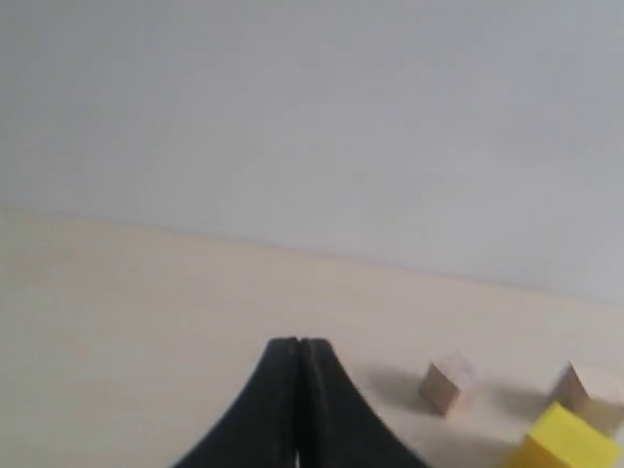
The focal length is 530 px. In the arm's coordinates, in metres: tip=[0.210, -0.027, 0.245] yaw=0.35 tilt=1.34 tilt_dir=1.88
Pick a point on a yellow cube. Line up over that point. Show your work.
Yellow cube: pixel (563, 457)
Spot straight below the gripper: below the image
Error right in the image ≈ 0.251 m
Error up in the image ≈ 0.165 m
Image right, in the arm's axes = (cos(yaw), sin(yaw)) = (cos(0.35), sin(0.35)) = (0.939, 0.343)
Image up, in the arm's axes = (-sin(yaw), cos(yaw)) = (-0.343, 0.939)
Move = error right × image right + error up × image up = 0.251 × (0.939, 0.343) + 0.165 × (-0.343, 0.939) = (0.179, 0.241) m
Target = tip + move = (0.210, -0.027) + (0.179, 0.241) = (0.389, 0.214) m
Distance to move = √(0.179² + 0.241²) = 0.300 m
Lined up already (within 0.02 m)? 0.300 ≥ 0.02, so no
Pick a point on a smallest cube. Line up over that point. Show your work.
Smallest cube: pixel (450, 384)
Spot straight below the gripper: below the image
Error right in the image ≈ 0.195 m
Error up in the image ≈ 0.254 m
Image right, in the arm's axes = (cos(yaw), sin(yaw)) = (cos(0.35), sin(0.35)) = (0.939, 0.343)
Image up, in the arm's axes = (-sin(yaw), cos(yaw)) = (-0.343, 0.939)
Move = error right × image right + error up × image up = 0.195 × (0.939, 0.343) + 0.254 × (-0.343, 0.939) = (0.096, 0.305) m
Target = tip + move = (0.210, -0.027) + (0.096, 0.305) = (0.306, 0.278) m
Distance to move = √(0.096² + 0.305²) = 0.320 m
Lined up already (within 0.02 m)? 0.320 ≥ 0.02, so no
